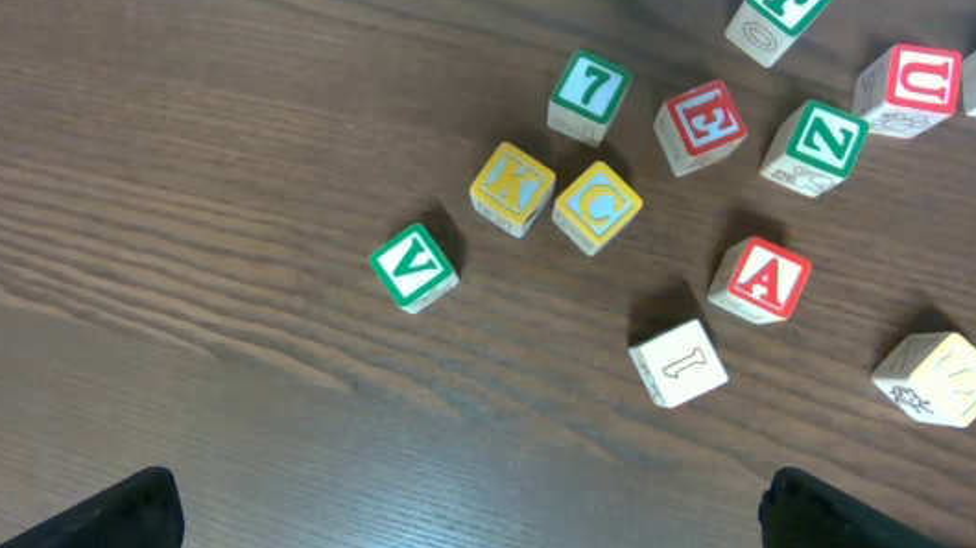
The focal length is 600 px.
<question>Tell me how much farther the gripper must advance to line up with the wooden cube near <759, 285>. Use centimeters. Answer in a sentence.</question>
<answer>The remaining forward travel before the fingers are even with the wooden cube near <759, 285> is 16.7 cm.</answer>
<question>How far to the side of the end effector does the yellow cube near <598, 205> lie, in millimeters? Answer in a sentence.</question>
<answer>The lateral move that lines the hand up with the yellow cube near <598, 205> is 61 mm to the right.</answer>
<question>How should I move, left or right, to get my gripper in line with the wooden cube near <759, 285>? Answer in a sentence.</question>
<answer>To center on the wooden cube near <759, 285>, the arm must translate right.</answer>
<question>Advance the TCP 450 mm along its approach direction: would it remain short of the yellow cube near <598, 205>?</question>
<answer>no</answer>
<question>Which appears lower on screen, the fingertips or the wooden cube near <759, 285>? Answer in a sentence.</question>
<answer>The fingertips are lower in the shot.</answer>
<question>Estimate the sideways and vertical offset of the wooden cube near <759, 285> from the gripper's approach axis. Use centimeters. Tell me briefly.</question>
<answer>Shift 13.0 cm to the right and 4.1 cm down.</answer>
